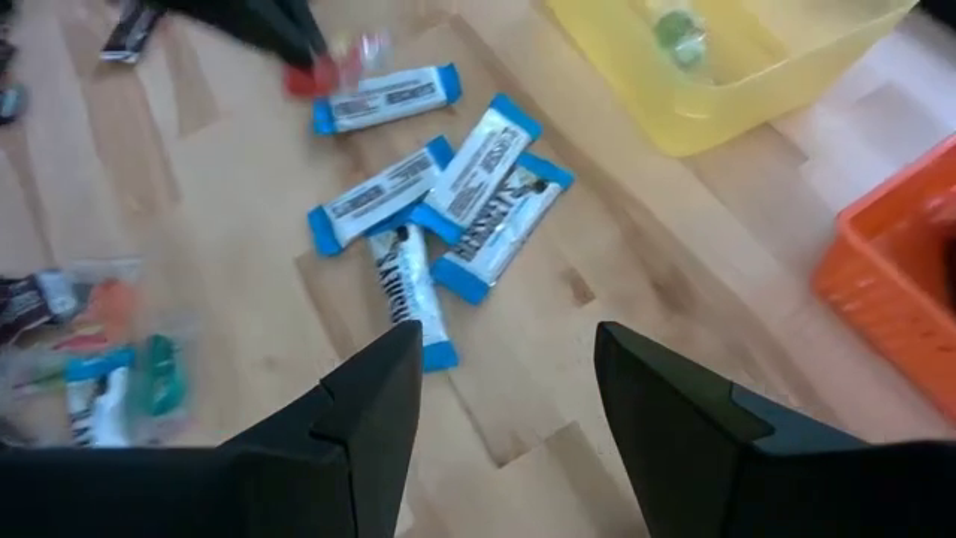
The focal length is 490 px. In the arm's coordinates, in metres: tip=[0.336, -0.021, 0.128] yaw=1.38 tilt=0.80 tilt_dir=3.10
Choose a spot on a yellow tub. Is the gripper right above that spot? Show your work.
Yellow tub: at (781, 38)
Where the gripper would land: (541, 421)
Offset right in the image ≈ 0.160 m
Offset up in the image ≈ 0.222 m
Image right, in the arm's axes = (cos(yaw), sin(yaw)) = (cos(1.38), sin(1.38)) = (0.190, 0.982)
Image up, in the arm's axes = (-sin(yaw), cos(yaw)) = (-0.982, 0.190)
Move = offset right × image right + offset up × image up = 0.160 × (0.190, 0.982) + 0.222 × (-0.982, 0.190) = (-0.188, 0.199) m
Goal = tip + move = (0.336, -0.021) + (-0.188, 0.199) = (0.148, 0.178) m
Distance to move = √((-0.188)² + 0.199²) = 0.274 m
Lined up (within 0.02 m)? 0.274 ≥ 0.02, so no
